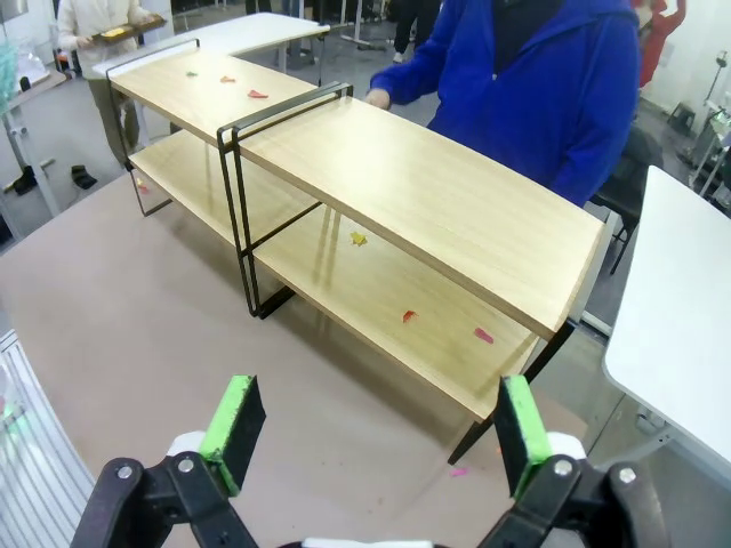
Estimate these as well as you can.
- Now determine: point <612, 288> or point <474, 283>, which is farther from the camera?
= point <612, 288>
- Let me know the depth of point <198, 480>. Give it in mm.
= 83
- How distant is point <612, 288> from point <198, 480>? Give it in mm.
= 2288
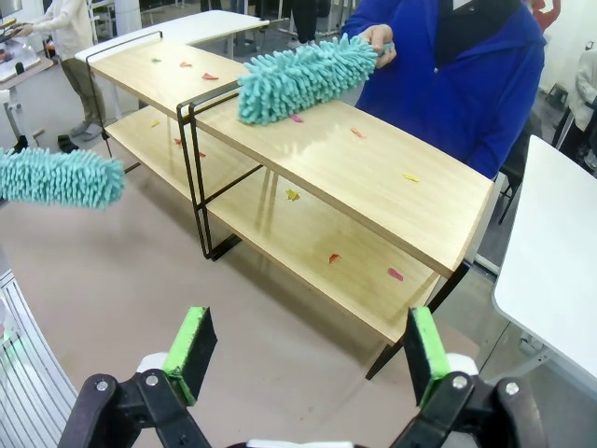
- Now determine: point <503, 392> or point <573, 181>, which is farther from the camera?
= point <573, 181>
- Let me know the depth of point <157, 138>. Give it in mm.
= 704
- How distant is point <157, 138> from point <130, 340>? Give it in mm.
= 441
